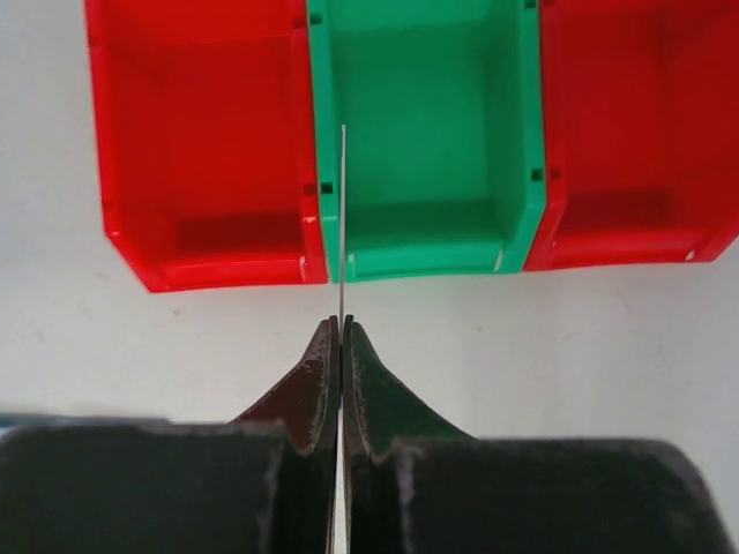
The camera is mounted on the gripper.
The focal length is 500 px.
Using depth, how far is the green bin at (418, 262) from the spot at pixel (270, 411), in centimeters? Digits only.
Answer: 23.8
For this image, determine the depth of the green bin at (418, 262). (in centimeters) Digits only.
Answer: 31.3
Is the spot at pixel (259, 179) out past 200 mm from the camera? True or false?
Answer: True.
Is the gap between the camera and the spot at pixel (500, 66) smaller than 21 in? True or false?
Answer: True.
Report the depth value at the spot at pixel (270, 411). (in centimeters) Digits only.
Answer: 8.2
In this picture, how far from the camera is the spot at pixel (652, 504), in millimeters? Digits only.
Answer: 32
